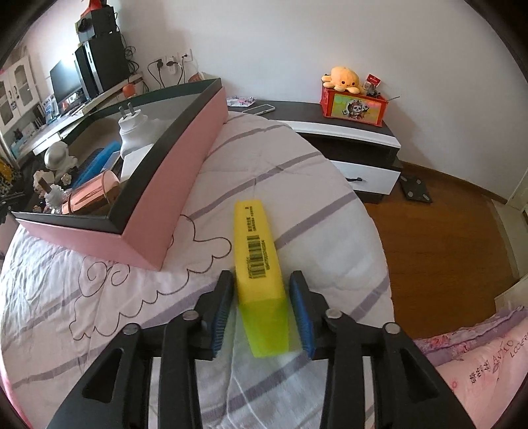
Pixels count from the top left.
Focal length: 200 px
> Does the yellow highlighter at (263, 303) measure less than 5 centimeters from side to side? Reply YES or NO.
YES
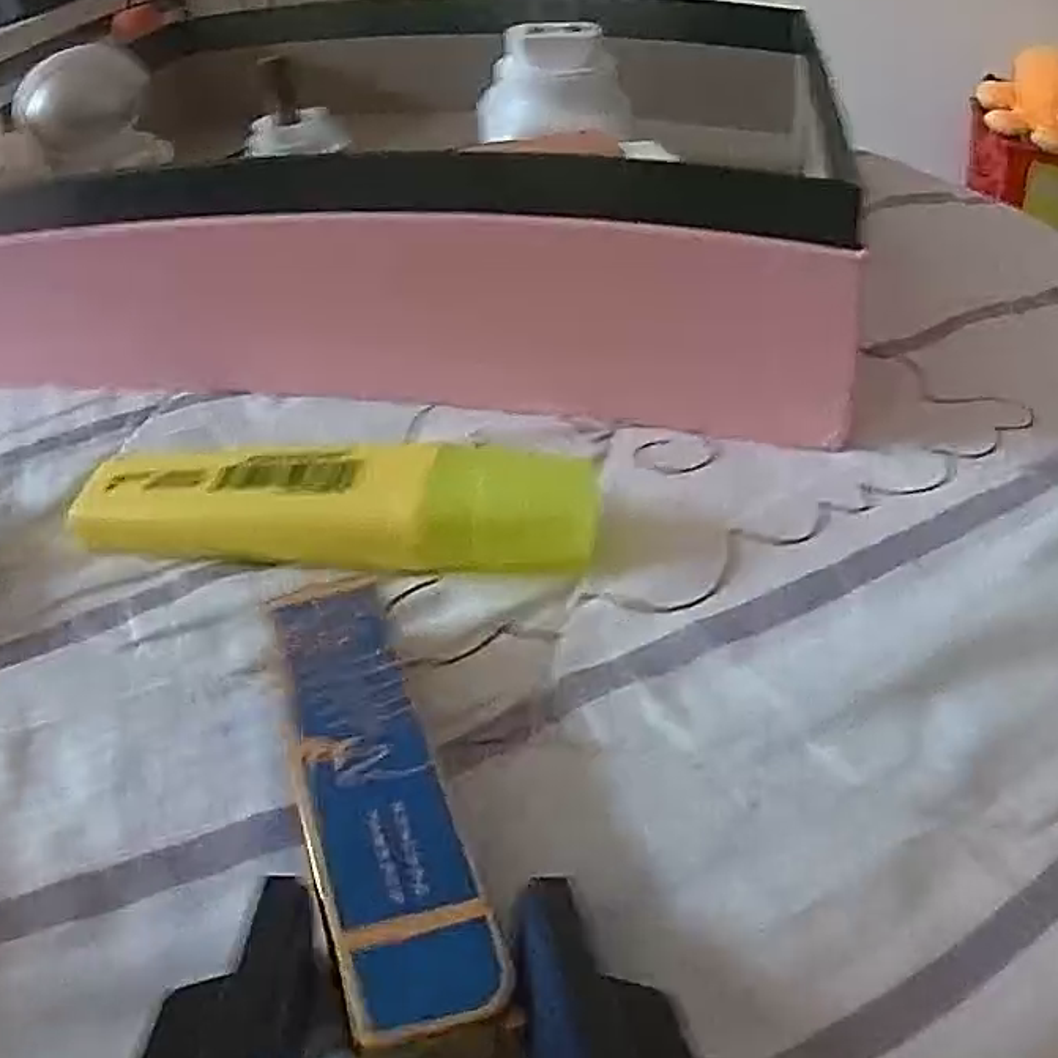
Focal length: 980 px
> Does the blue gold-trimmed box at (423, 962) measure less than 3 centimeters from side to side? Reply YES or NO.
YES
